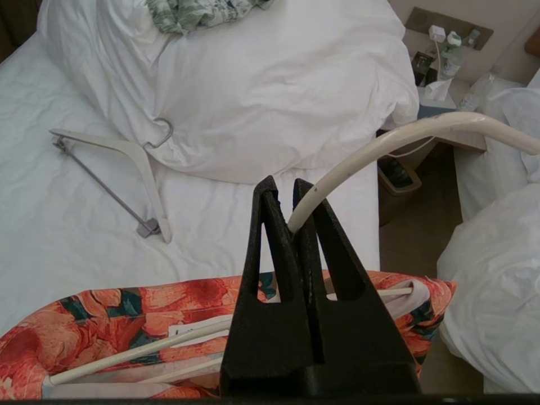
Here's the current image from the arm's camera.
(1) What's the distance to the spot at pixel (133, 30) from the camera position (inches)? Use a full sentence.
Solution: The spot at pixel (133, 30) lies at roughly 32.9 in from the camera.
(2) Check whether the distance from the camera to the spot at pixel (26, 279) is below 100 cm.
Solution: yes
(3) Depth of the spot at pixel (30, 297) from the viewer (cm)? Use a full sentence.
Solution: Measured from the camera, the spot at pixel (30, 297) is 72.4 cm away.
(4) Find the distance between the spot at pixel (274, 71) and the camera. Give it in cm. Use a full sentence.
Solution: Along the camera's viewing axis, the spot at pixel (274, 71) is 86.3 cm out.
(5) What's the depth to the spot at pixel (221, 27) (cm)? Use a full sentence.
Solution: The z-distance from the camera to the spot at pixel (221, 27) is 83.3 cm.
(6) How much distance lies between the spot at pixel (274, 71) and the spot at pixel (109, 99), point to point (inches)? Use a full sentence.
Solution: The distance of the spot at pixel (274, 71) from the spot at pixel (109, 99) is about 17.8 in.
